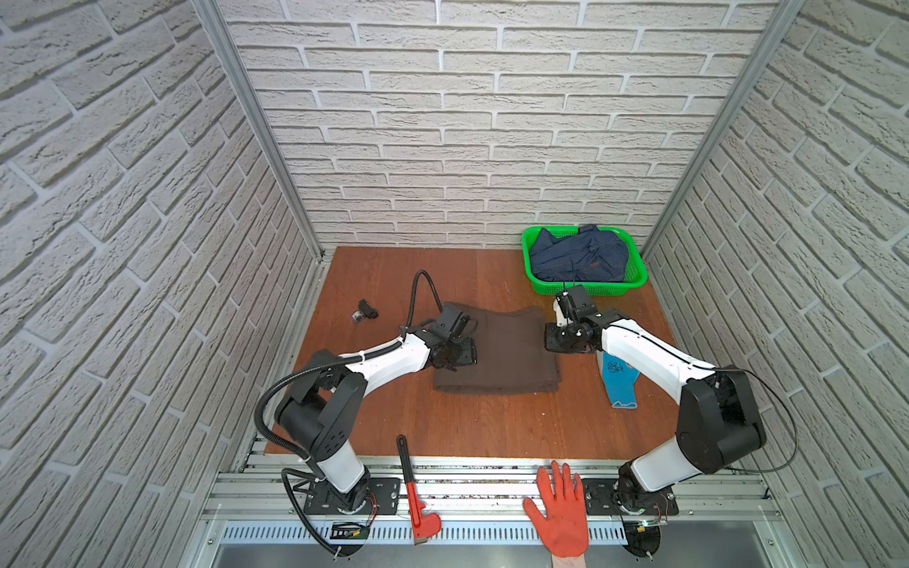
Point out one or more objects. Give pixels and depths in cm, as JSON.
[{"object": "navy blue trousers", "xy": [592, 255], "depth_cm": 112.9}]
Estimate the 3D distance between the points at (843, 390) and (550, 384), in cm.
54.6
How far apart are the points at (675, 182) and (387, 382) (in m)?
1.049
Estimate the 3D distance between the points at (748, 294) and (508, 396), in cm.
63.3
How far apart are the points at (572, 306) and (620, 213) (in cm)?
60.4
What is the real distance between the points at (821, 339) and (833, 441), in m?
0.187
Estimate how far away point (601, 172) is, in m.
1.045
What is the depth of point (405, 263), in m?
1.225
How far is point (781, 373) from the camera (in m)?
0.733
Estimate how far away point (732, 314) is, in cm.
87.2
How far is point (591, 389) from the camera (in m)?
0.918
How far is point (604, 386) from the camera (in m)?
0.923
